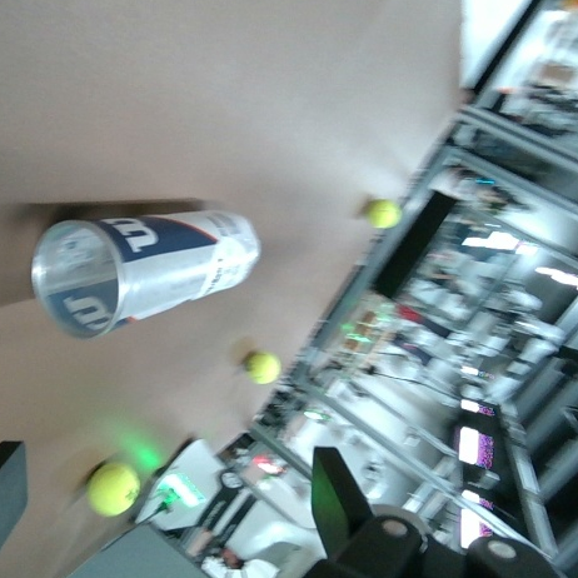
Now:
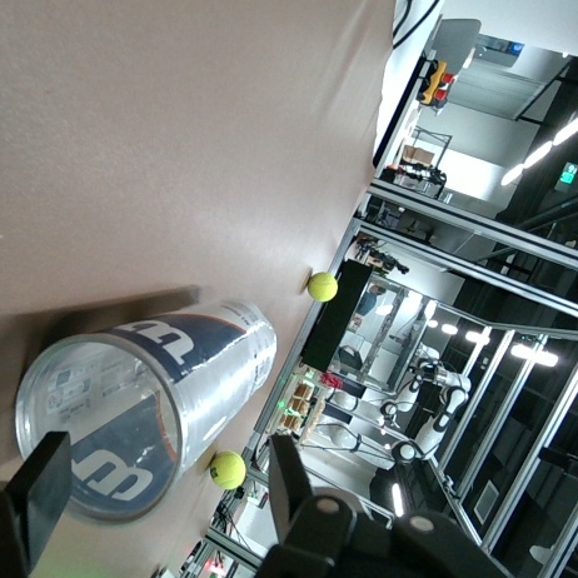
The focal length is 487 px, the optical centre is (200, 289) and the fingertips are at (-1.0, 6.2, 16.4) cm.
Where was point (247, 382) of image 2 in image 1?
[202, 276]
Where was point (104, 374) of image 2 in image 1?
[104, 250]
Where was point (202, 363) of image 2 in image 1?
[157, 254]
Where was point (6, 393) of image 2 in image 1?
[26, 253]
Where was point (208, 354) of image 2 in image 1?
[167, 250]
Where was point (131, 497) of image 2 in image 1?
[97, 328]
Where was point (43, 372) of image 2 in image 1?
[52, 239]
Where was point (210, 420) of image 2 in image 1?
[152, 292]
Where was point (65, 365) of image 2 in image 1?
[72, 238]
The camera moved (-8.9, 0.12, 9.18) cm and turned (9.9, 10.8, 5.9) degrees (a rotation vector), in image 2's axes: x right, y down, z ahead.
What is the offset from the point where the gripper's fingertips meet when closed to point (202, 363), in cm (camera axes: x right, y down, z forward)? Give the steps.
Same point in image 1: (157, 254)
Lens distortion: small
With the camera's turn undone = (157, 254) rotated by (-9.9, -10.8, -5.9) degrees = (62, 348)
Disparity in x = 62 - 202 = -140 px
Pixels from centre = 62 - 200 = -138 px
Depth = (focal length * move right - pixels from centre * move ahead) / disparity = (487 * (-8.9) - (-138) * 9.18) / (-140) = (-4334.3 - (-1266.84)) / (-140) = -3067.46 / (-140) = 21.9 cm
Right of the camera = (x - centre x) * depth / focal length = (202 - 200) * 21.9 / 487 = 0.1 cm
Down from the camera = (y - centre y) * depth / focal length = (363 - 289) * 21.9 / 487 = 3.3 cm
From the fingertips = (right, down, depth) - fingertips = (0.1, 3.3, 21.9) - (-1.0, 6.2, 16.4) = (1.1, -2.9, 5.5) cm
Between the fingers? no
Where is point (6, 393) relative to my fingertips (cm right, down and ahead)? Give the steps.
Same point in image 1: (26, 253)
Lens distortion: small
With the camera's turn undone = (26, 253) rotated by (-9.9, -10.8, -5.9) degrees = (-86, 363)
Disparity in x = -86 - 6 = -92 px
Pixels from centre = -86 - 200 = -286 px
Depth = (focal length * move right - pixels from centre * move ahead) / disparity = (487 * (-8.9) - (-286) * 9.18) / (-92) = (-4334.3 - (-2625.48)) / (-92) = -1708.82 / (-92) = 18.6 cm
Right of the camera = (x - centre x) * depth / focal length = (6 - 200) * 18.6 / 487 = -7.4 cm
Down from the camera = (y - centre y) * depth / focal length = (393 - 289) * 18.6 / 487 = 4.0 cm
From the fingertips = (right, down, depth) - fingertips = (-7.4, 4.0, 18.6) - (-1.0, 6.2, 16.4) = (-6.4, -2.2, 2.2) cm
Between the fingers? no
